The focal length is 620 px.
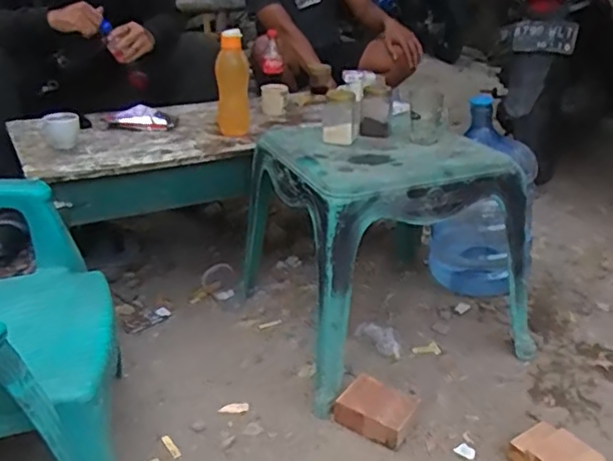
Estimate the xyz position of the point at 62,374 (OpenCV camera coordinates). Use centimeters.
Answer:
(-35.3, 20.8, 90.0)

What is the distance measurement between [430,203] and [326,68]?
77.4cm

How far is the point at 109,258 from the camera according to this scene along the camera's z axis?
1504 mm

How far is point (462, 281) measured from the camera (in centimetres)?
152.0

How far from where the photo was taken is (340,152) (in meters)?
1.229

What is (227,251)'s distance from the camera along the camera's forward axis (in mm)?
1780

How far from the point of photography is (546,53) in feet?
6.015

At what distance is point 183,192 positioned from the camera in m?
1.383

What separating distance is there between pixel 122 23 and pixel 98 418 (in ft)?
3.431

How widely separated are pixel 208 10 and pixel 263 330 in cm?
155.6

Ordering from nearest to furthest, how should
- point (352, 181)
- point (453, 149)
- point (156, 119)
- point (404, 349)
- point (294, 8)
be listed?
1. point (352, 181)
2. point (453, 149)
3. point (404, 349)
4. point (156, 119)
5. point (294, 8)

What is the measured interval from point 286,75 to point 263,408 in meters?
1.125

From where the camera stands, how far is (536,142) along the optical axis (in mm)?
1917

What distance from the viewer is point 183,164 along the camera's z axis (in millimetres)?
1348

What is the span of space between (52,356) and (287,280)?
2.525 feet

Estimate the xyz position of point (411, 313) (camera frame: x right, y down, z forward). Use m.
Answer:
(0.247, 0.195, 1.464)

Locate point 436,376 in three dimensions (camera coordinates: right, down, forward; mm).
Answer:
(267, 300, 1278)

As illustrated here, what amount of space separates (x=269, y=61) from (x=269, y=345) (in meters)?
0.771

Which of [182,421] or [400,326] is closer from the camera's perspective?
[182,421]

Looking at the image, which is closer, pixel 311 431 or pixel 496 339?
pixel 311 431

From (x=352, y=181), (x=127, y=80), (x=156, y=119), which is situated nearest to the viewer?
(x=352, y=181)

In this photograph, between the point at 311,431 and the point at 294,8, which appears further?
the point at 294,8

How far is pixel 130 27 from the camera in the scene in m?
1.557
